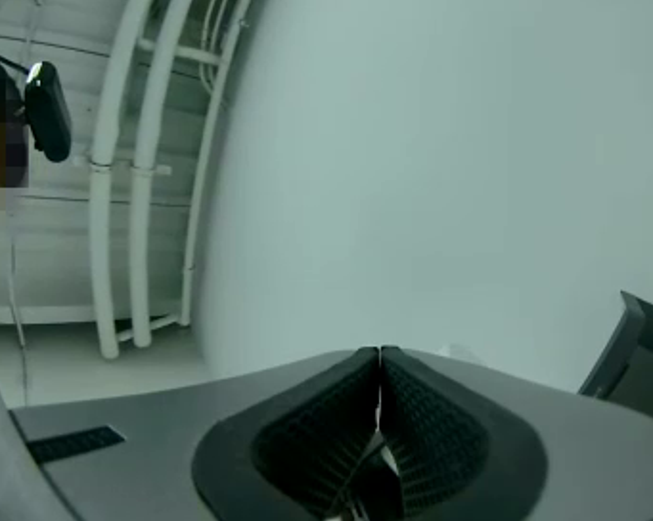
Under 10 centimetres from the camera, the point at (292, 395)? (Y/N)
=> Y
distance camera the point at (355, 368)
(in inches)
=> 4 inches
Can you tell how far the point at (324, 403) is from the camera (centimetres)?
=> 9 centimetres
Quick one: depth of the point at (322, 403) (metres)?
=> 0.08 metres
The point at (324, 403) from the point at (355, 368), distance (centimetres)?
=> 2 centimetres
